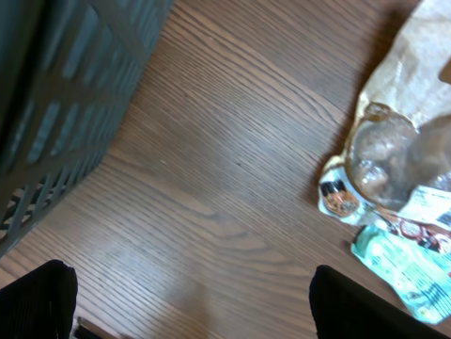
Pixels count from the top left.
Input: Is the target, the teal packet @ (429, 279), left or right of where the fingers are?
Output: right
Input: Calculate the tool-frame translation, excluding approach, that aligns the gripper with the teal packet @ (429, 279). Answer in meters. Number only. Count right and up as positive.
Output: 0.247, -0.164
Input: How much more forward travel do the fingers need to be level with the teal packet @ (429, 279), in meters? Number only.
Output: 0.159
